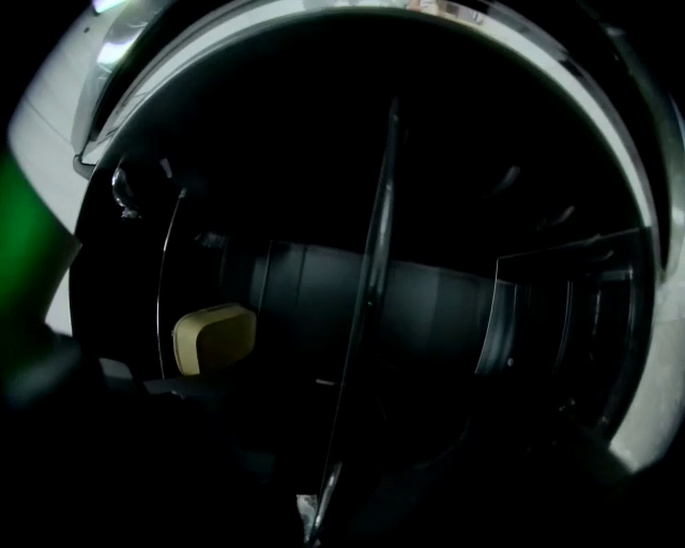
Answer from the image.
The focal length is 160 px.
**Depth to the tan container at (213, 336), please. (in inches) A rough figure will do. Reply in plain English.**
Along the camera's viewing axis, the tan container at (213, 336) is 8 in out.

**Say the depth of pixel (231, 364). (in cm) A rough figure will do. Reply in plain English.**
The distance between the lens and pixel (231, 364) is 23 cm.

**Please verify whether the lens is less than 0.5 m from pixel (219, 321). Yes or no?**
Yes

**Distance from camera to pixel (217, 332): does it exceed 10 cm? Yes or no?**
Yes

